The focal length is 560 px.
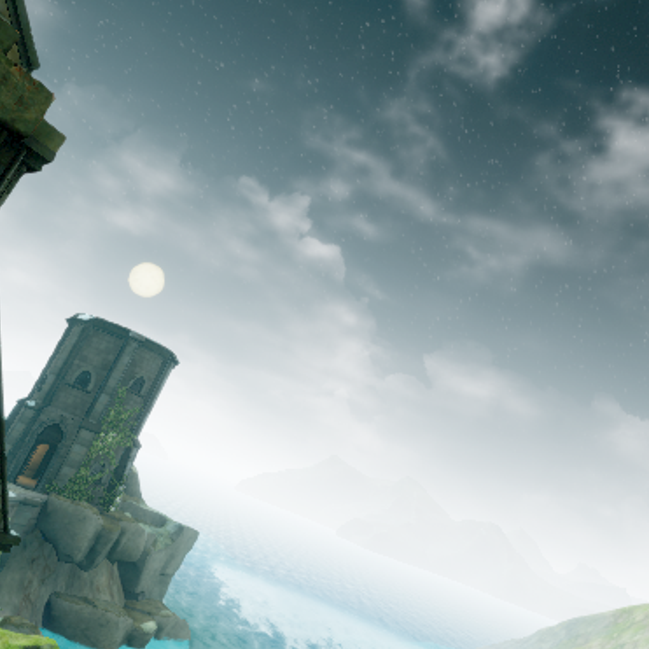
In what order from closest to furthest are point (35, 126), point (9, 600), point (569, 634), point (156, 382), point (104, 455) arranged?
point (35, 126), point (9, 600), point (104, 455), point (156, 382), point (569, 634)

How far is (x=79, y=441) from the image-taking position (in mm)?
32253

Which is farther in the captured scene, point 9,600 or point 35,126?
point 9,600

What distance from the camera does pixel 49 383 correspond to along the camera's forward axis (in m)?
33.3

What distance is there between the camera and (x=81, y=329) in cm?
3427

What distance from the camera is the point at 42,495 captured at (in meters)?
30.2

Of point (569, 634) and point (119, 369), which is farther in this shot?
point (569, 634)

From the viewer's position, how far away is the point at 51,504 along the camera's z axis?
1175 inches

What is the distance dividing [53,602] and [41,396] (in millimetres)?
10839

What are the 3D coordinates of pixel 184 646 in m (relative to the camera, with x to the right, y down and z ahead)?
(-7.93, 18.30, 34.19)

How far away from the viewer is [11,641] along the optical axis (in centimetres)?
1729

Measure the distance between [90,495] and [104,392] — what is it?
5.71 metres

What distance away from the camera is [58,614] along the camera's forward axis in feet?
92.5

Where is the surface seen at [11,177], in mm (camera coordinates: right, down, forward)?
(-4055, -1961, 7396)

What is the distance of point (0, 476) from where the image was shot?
37.7 feet

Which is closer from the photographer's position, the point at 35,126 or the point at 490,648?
the point at 35,126

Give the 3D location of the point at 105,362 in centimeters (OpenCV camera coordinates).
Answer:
(-1280, 204, 3404)

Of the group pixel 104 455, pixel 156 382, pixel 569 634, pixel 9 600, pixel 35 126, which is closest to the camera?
pixel 35 126

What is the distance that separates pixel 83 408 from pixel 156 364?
490 centimetres

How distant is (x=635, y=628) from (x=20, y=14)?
69.1m

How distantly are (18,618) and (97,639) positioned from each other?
751cm

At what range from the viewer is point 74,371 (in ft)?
111

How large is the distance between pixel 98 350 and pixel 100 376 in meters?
1.57
